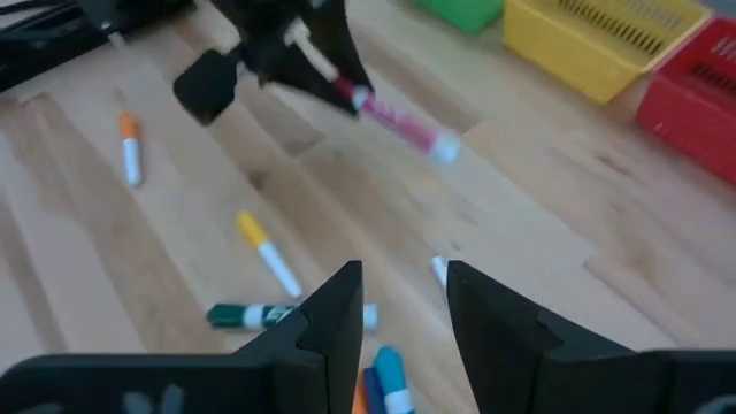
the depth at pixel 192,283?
It's 29 cm away.
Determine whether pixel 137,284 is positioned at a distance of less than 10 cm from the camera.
no
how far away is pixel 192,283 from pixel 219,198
I'd say 8 cm.
